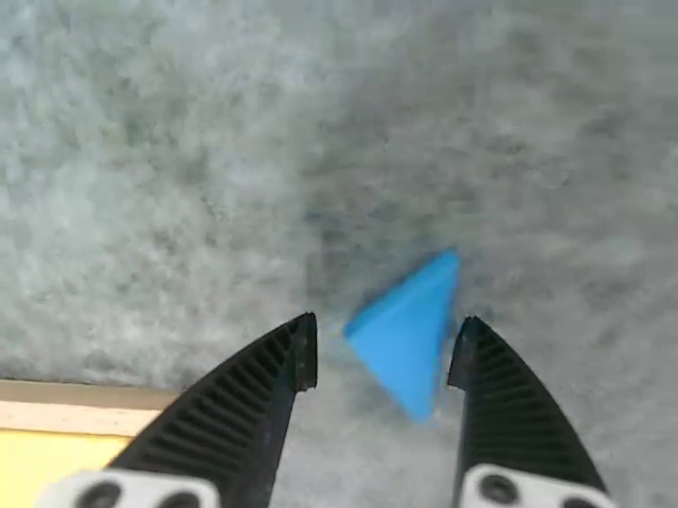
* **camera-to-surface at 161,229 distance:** 12.1 cm
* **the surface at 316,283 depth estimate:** 12.5 cm
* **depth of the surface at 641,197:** 11.2 cm
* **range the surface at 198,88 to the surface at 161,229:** 3.6 cm
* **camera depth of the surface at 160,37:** 10.5 cm
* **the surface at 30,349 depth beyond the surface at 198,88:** 2.8 cm
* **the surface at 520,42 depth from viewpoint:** 10.2 cm
